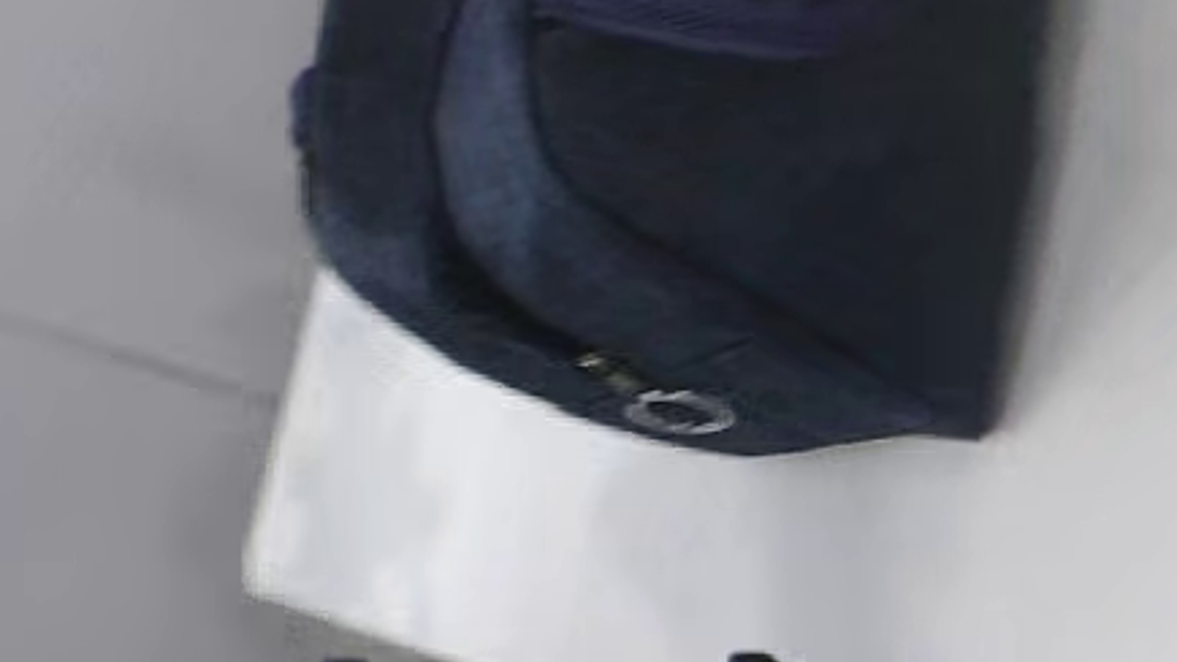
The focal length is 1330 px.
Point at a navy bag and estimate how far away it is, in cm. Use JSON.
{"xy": [668, 139], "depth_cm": 34.3}
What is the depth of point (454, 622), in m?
0.635
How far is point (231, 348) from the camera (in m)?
1.230
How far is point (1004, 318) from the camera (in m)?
0.420
